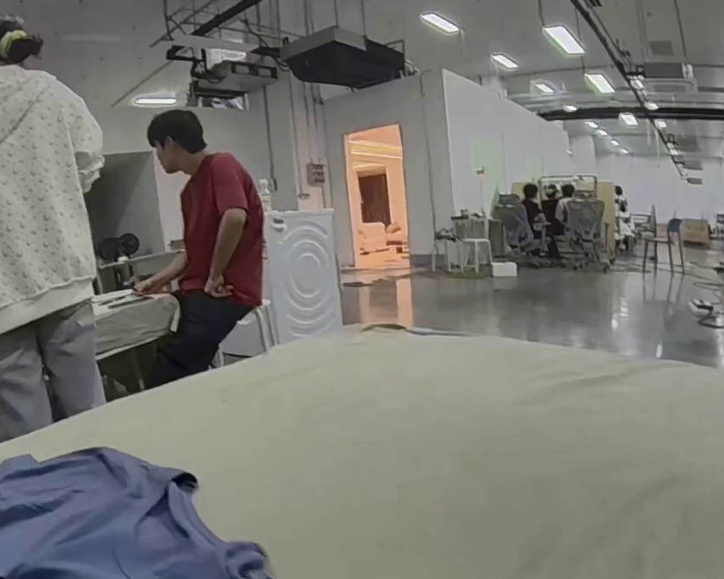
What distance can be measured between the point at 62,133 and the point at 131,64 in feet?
21.078

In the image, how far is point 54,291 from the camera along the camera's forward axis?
1.027 m

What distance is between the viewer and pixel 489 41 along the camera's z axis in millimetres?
6782

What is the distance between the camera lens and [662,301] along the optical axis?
13.275 ft

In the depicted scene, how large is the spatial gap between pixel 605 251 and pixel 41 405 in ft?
21.616

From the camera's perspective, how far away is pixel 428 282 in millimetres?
5821

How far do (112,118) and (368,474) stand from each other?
728.3cm

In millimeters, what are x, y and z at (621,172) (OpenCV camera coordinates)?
(3731, -1934, 6600)

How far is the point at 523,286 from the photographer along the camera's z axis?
5.113 metres

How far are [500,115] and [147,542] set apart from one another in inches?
307.34

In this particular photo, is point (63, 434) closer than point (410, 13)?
Yes

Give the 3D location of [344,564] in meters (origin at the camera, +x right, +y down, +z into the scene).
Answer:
(-0.013, 0.194, 0.309)

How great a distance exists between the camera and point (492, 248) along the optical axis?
21.833ft

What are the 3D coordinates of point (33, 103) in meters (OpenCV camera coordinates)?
(-0.765, -0.507, 0.988)

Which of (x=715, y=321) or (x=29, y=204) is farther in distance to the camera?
(x=715, y=321)

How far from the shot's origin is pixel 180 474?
46.1 cm

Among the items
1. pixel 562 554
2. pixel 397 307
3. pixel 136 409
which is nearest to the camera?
pixel 562 554

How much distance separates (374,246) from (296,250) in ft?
15.350

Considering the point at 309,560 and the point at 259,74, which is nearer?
the point at 309,560

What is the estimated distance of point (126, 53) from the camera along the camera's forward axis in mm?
6127

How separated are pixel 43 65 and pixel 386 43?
4764mm

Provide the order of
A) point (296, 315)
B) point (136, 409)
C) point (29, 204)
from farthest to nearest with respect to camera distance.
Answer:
point (296, 315)
point (29, 204)
point (136, 409)

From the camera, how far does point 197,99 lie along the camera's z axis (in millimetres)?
6957
